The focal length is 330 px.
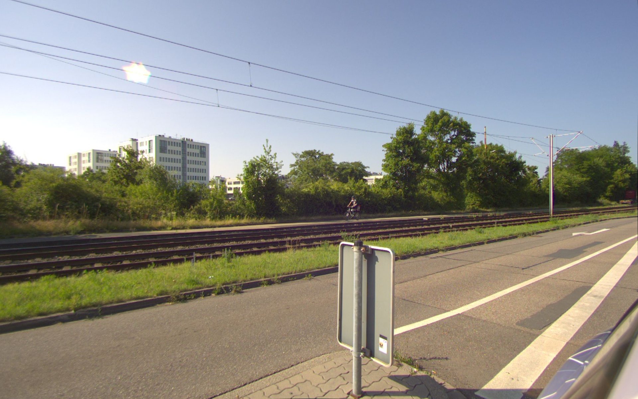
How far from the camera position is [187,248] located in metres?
11.6

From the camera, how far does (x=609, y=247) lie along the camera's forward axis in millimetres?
10215

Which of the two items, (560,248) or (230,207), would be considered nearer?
(560,248)

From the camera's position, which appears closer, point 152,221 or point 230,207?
point 152,221

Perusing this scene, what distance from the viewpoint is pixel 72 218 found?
57.9 ft

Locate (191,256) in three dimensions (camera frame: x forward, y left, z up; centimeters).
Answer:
(1042, 389, -184)

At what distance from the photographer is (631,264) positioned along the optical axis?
7445mm

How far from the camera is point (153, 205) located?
21.9 metres

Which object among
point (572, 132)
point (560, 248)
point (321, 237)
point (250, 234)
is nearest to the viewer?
point (560, 248)

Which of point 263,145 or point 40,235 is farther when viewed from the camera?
point 263,145

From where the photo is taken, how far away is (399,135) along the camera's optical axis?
111ft

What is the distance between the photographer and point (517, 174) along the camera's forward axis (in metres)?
47.2

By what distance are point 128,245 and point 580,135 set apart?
3528cm

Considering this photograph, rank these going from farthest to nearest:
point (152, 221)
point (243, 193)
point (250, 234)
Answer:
point (243, 193) → point (152, 221) → point (250, 234)

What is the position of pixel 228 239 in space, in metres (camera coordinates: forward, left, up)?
(13.43, 3.50, -1.71)

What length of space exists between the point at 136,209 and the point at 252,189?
7.60 m

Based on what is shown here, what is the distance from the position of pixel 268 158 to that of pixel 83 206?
1182 cm

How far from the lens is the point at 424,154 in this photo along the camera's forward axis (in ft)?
110

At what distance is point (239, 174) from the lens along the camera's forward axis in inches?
958

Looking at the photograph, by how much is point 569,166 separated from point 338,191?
64795mm

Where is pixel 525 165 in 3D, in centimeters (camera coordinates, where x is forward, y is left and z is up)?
(4979, -3185, 445)

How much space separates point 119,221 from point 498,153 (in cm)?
4635

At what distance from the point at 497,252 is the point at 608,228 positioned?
11228 mm
